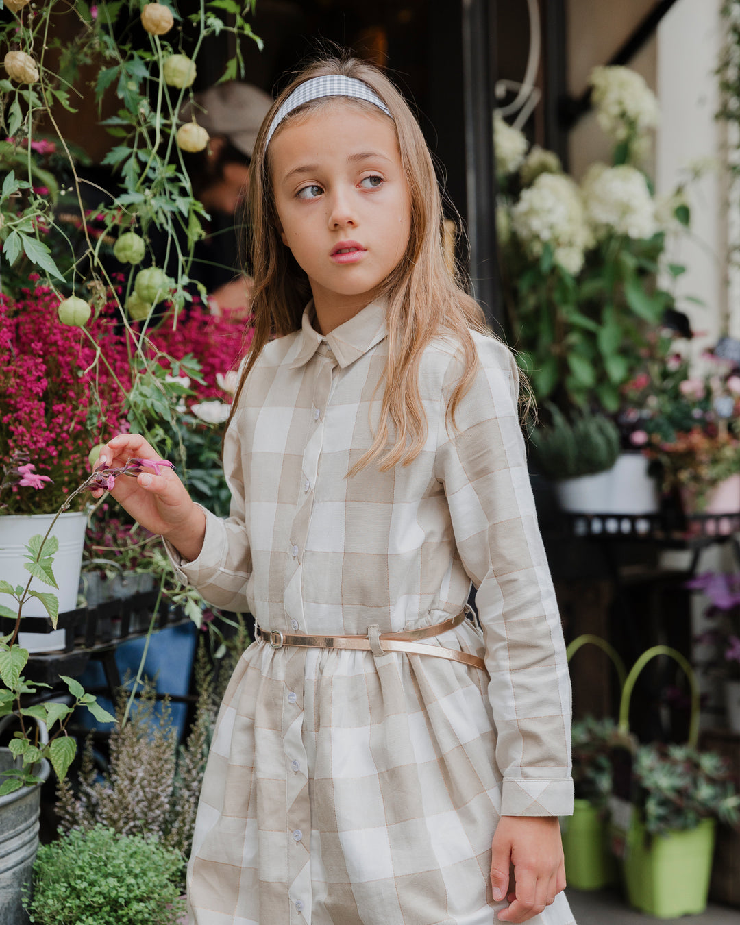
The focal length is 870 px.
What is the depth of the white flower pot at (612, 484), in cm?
259.2
